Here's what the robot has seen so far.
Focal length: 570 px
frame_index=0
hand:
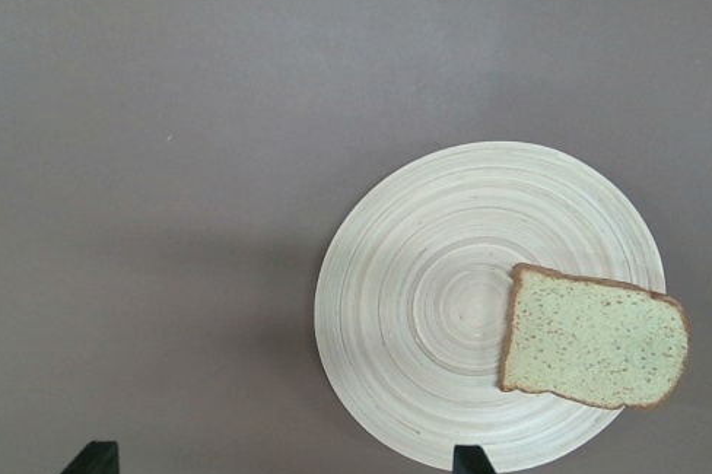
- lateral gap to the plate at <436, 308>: Right: 11.3 cm
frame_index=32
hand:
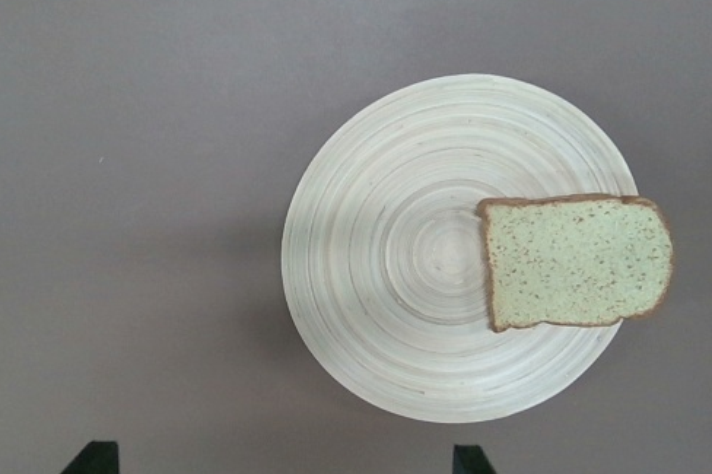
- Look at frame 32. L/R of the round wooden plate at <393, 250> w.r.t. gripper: Right
